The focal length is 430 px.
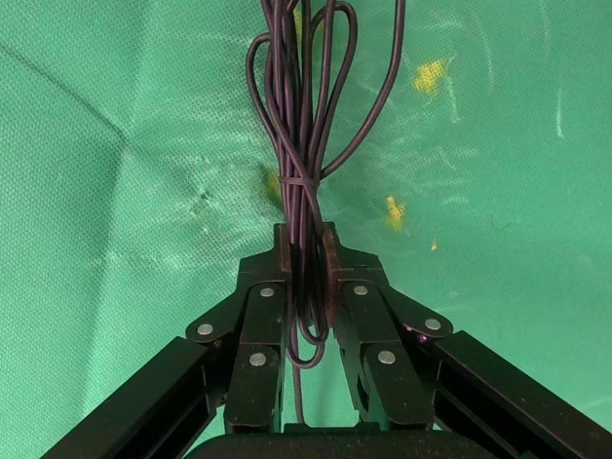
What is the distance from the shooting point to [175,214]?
15.1 cm

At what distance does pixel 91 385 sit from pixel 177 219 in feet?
0.24

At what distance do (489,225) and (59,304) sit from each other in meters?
0.18

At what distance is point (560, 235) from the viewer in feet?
0.67

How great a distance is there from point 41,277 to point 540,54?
212 millimetres

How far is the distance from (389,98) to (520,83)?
0.193ft

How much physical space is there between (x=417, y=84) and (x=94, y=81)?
0.12 metres

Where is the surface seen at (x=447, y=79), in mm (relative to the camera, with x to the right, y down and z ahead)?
(55, -59, 170)

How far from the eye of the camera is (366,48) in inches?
6.31

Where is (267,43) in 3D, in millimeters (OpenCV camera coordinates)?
(-14, -65, 148)

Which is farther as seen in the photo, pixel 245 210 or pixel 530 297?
pixel 530 297

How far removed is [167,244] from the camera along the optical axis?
0.500 feet

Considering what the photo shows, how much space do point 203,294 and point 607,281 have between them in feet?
0.65

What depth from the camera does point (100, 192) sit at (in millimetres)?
142

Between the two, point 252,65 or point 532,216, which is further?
point 532,216

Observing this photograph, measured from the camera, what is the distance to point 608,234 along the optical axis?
213mm

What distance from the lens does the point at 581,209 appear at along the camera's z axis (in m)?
0.20

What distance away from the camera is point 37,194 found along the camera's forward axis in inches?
5.41

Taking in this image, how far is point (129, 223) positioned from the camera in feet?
0.48

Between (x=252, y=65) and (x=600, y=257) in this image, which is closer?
(x=252, y=65)

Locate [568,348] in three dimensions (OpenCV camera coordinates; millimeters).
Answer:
(135, 61, 226)
